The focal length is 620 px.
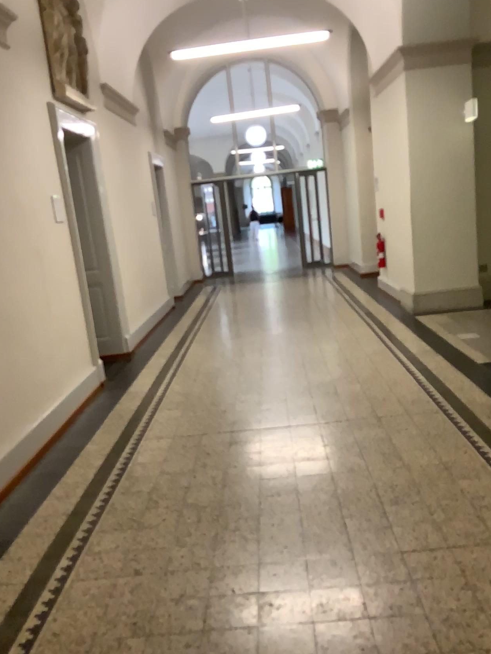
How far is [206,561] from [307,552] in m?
0.44

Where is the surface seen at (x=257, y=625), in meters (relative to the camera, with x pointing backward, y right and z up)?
(-2.23, 0.04, -1.08)

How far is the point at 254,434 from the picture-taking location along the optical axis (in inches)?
161

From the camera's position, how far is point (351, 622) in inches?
86.2

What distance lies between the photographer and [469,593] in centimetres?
228

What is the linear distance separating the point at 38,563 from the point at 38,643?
55 cm

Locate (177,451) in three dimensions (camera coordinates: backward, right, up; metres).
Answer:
(-3.93, -0.43, -0.79)

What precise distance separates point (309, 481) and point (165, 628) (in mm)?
1277

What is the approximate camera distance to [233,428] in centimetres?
424

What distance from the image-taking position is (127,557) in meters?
2.77

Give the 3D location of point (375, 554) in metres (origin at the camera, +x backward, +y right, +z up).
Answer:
(-2.58, 0.54, -0.96)

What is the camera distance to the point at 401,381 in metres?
4.84

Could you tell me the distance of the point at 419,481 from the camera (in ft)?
10.4

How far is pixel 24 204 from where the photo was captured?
4.47 metres

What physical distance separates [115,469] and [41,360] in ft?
3.75

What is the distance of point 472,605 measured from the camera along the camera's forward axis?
2213 mm
